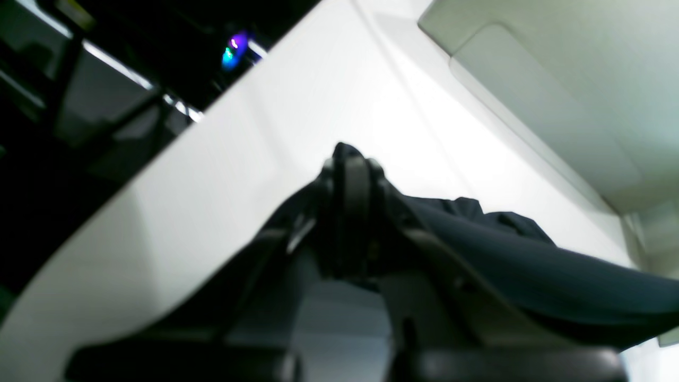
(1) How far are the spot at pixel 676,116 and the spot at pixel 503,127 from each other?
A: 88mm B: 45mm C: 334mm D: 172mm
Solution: C
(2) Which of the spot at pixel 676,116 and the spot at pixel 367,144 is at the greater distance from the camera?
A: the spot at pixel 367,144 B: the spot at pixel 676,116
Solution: B
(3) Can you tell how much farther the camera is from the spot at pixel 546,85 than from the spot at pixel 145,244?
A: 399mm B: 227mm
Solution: A
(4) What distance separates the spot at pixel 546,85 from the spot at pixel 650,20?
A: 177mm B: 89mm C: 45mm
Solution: A
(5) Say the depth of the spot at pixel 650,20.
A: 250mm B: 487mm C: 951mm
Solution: B
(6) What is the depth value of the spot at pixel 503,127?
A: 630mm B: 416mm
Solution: A
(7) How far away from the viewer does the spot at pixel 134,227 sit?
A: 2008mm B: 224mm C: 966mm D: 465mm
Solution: B
